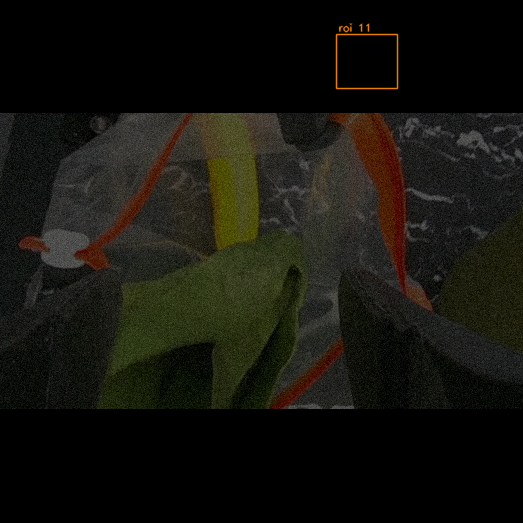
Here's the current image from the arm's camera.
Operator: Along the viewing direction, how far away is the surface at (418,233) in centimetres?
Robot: 50.1 cm
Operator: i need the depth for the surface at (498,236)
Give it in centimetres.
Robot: 38.8 cm
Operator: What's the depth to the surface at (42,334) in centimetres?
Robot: 9.6 cm
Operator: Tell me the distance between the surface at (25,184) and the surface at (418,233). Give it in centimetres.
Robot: 37.7 cm
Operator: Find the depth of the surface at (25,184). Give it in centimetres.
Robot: 42.0 cm
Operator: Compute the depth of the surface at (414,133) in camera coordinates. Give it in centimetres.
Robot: 55.3 cm
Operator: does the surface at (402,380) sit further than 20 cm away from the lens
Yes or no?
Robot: no
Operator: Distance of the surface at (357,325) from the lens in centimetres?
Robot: 13.4 cm
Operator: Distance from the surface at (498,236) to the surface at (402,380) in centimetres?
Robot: 33.4 cm
